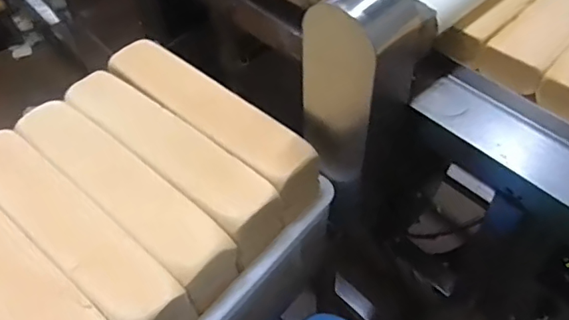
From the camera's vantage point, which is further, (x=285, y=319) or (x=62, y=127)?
(x=285, y=319)

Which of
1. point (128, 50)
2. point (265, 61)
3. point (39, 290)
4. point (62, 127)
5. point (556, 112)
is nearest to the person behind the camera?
point (39, 290)

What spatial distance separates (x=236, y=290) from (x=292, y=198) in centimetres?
12.9

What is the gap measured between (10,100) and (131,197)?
4.982ft

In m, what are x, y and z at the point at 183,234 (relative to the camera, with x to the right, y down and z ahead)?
(-0.111, 0.082, 0.565)

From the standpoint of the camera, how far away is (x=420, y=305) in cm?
112.6

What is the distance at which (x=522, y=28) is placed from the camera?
59.8 centimetres

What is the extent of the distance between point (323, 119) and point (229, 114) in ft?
0.402

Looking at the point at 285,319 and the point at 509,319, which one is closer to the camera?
the point at 509,319

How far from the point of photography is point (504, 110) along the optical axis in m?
0.590

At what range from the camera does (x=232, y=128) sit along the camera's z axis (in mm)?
648

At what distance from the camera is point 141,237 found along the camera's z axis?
565 millimetres

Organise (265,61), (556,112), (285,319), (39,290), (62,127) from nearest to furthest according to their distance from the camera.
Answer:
(39,290) < (556,112) < (62,127) < (265,61) < (285,319)

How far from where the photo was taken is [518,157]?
543mm

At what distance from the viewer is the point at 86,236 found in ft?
1.853

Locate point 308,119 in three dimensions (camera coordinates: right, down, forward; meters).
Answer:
(0.031, -0.052, 0.653)

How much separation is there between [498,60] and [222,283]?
1.378ft

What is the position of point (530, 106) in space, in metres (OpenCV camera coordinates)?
(0.277, -0.060, 0.579)

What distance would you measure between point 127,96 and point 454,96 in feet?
1.366

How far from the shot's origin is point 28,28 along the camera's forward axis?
75.88 inches

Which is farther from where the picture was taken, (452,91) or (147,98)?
(147,98)

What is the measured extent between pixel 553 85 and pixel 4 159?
25.49 inches

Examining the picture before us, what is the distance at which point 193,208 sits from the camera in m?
0.583
